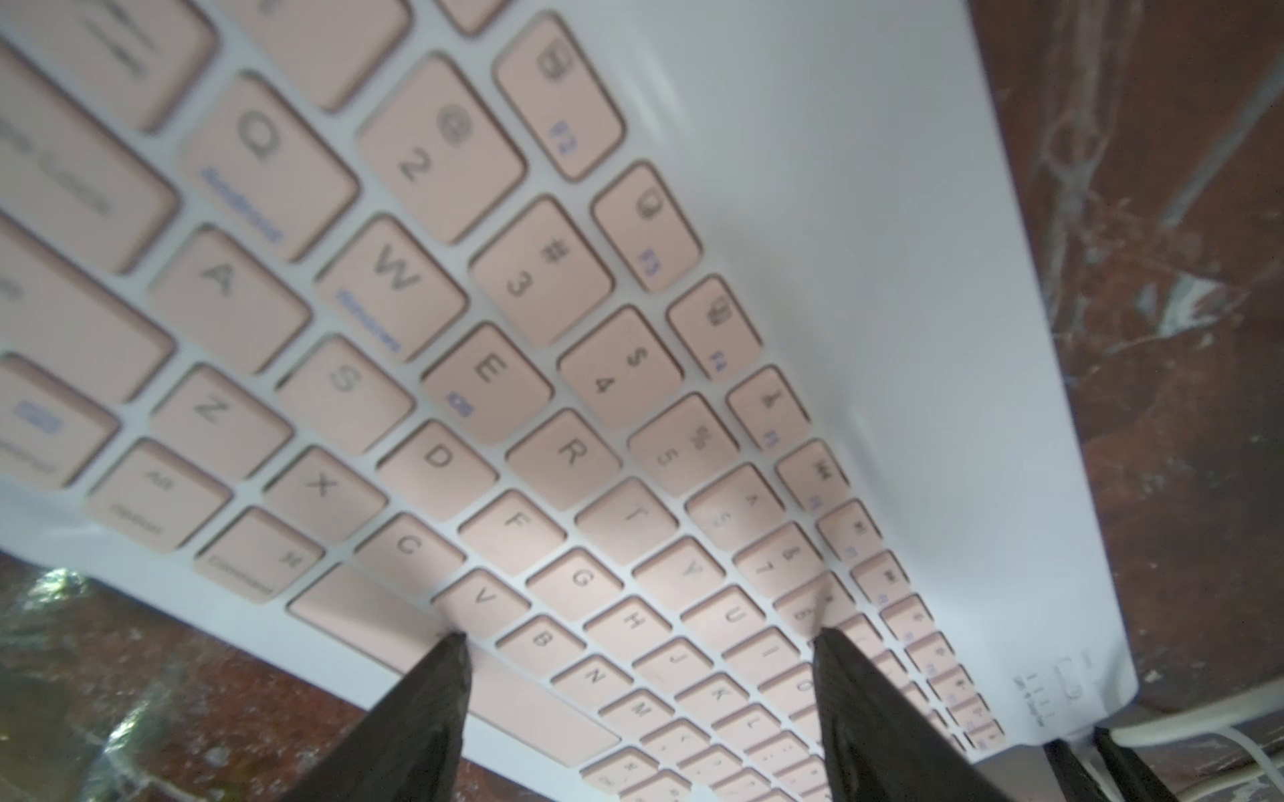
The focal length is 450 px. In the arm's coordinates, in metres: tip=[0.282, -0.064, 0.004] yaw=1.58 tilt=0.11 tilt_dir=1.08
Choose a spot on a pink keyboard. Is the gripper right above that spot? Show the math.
Pink keyboard: pixel (505, 441)
Going straight down, the gripper lands at: (639, 647)
Error right in the image ≈ -0.021 m
Error up in the image ≈ 0.051 m
Image right, in the arm's axes = (cos(yaw), sin(yaw)) = (cos(1.58), sin(1.58)) = (-0.009, 1.000)
Image up, in the arm's axes = (-sin(yaw), cos(yaw)) = (-1.000, -0.009)
Move = error right × image right + error up × image up = -0.021 × (-0.009, 1.000) + 0.051 × (-1.000, -0.009) = (-0.051, -0.021) m
Goal = tip + move = (0.282, -0.064) + (-0.051, -0.021) = (0.231, -0.085) m
Length of the move = √((-0.051)² + (-0.021)²) = 0.055 m
Lined up (within 0.02 m)? 0.055 ≥ 0.02, so no
